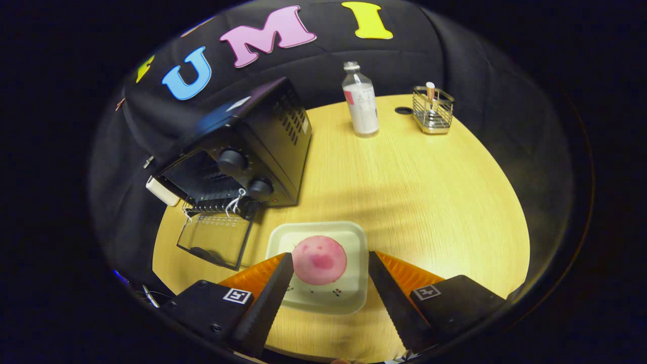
Relative to the camera, the surface at 428,93 sits at a depth of 22 cm.
The surface at 210,133 lies at a distance from the surface at 243,125 of about 4 cm.
Ranking the surface at 243,125 and the surface at 323,142 by depth, the farther comes out as the surface at 323,142.
As far as I can tell, the surface at 391,86 is 54 cm from the camera.
